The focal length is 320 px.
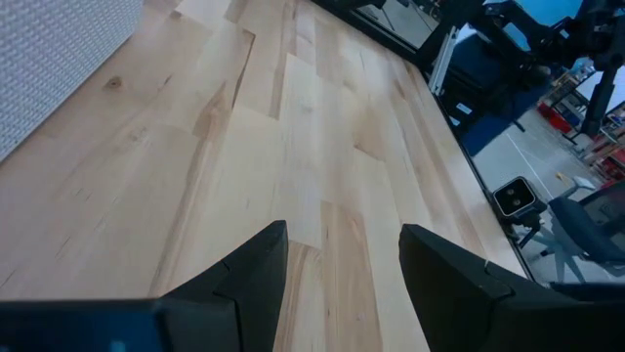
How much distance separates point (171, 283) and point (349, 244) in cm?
15.8

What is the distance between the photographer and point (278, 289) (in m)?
0.09

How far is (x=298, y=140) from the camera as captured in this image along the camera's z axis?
0.35 m

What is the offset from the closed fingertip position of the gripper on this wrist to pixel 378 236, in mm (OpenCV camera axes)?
(55, 39, 215)

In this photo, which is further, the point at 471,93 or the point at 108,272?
the point at 471,93

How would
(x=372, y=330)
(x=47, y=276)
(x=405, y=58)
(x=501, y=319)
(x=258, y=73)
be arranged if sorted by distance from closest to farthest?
(x=501, y=319) < (x=47, y=276) < (x=372, y=330) < (x=258, y=73) < (x=405, y=58)

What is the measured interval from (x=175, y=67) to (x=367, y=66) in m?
0.44

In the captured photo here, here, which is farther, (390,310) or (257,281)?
(390,310)

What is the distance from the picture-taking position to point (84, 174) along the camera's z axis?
202 mm

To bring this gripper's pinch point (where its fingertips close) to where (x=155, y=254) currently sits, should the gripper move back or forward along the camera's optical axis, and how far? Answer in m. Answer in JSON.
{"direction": "forward", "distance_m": 0.081}

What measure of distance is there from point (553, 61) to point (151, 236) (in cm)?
100.9

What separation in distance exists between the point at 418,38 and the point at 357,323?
0.89 meters

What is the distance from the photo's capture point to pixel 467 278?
67 mm

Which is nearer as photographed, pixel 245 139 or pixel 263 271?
pixel 263 271

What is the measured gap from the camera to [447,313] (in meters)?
0.07

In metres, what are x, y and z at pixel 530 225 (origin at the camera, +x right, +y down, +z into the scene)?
(0.345, 0.073, 0.502)

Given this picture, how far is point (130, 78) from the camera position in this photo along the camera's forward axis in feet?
0.90

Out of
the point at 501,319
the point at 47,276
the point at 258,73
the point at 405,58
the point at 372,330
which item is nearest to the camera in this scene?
the point at 501,319

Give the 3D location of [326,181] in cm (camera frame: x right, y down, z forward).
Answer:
(1.2, 0.2, 33.5)

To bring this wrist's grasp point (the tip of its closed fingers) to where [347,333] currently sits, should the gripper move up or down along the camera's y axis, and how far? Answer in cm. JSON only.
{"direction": "down", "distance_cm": 9.5}

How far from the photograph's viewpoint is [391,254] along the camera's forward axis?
0.32 metres

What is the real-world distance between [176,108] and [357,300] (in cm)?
22.8

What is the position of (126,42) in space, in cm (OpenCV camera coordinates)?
(-18.2, -13.2, 30.2)

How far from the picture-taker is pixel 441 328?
7.8cm

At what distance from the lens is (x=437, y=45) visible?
86.7cm

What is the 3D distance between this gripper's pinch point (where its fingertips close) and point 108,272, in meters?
0.14

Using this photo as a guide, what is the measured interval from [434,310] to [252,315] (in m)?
0.05
